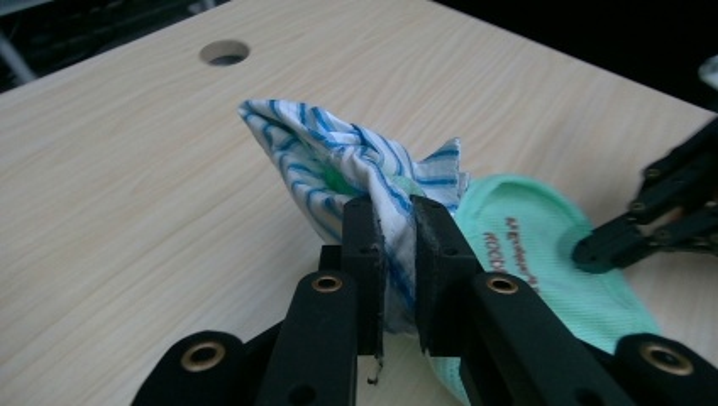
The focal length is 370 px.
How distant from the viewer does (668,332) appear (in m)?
0.218

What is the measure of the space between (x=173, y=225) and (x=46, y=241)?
77 mm

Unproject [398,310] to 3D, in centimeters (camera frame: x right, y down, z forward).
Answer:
(1.0, 2.8, 9.7)

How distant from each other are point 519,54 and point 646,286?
26.7cm

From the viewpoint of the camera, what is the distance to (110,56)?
1.162 ft

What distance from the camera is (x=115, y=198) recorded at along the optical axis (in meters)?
0.254

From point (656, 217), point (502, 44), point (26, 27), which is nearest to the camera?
point (656, 217)

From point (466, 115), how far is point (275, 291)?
22.6 centimetres

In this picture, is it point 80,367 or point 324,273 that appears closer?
point 324,273

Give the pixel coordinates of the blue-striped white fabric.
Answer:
(337, 161)

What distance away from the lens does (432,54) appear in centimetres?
38.6

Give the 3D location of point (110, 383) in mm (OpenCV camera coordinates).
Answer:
(-127, 92, 186)

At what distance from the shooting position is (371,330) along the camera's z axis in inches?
3.16

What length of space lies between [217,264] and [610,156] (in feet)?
1.050

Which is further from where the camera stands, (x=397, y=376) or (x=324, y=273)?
(x=397, y=376)

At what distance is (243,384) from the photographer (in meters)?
0.056

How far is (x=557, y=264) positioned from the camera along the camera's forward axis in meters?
0.241

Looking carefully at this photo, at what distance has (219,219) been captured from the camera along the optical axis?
248mm
